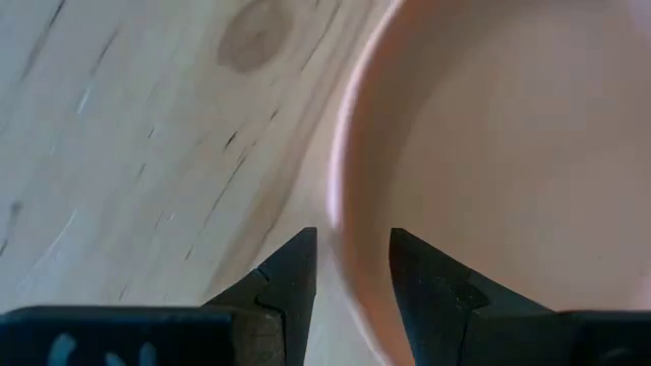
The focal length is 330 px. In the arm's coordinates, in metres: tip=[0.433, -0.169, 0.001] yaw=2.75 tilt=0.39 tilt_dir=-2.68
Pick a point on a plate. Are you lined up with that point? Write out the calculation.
Plate: at (509, 183)
Spot straight below the gripper: (350, 238)
Offset right in the image ≈ 0.069 m
Offset up in the image ≈ 0.019 m
Image right, in the arm's axes = (cos(yaw), sin(yaw)) = (cos(2.75), sin(2.75)) = (-0.924, 0.382)
Image up, in the arm's axes = (-sin(yaw), cos(yaw)) = (-0.382, -0.924)
Move = offset right · image right + offset up · image up = 0.069 · (-0.924, 0.382) + 0.019 · (-0.382, -0.924) = (-0.071, 0.009) m
Goal = tip + move = (0.433, -0.169) + (-0.071, 0.009) = (0.362, -0.160) m
Distance to move = √((-0.071)² + 0.009²) = 0.072 m
Lined up (within 0.02 m)? 0.072 ≥ 0.02, so no
